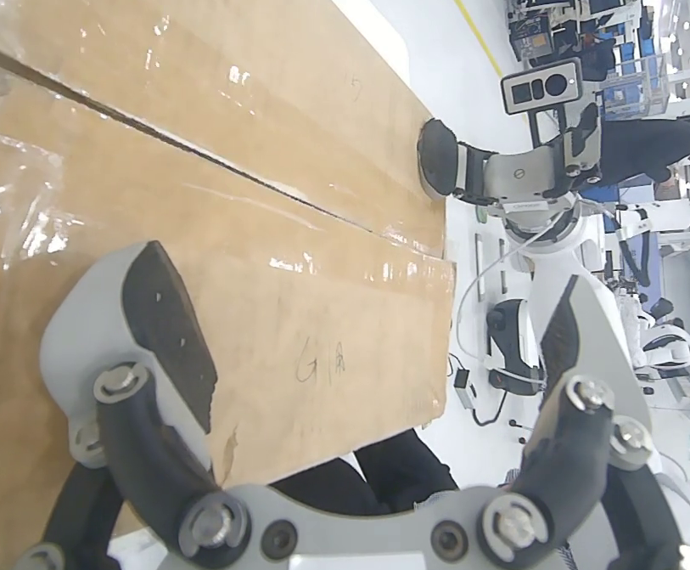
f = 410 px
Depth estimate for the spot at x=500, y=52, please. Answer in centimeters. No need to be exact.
388
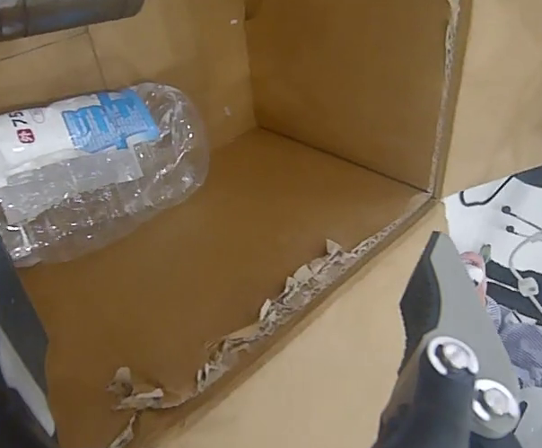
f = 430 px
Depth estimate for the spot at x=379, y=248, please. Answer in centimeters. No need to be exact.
24
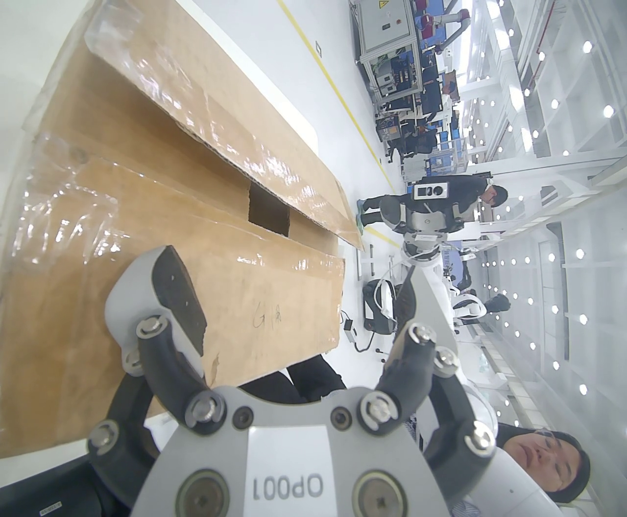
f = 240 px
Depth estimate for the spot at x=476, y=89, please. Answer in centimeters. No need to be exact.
607
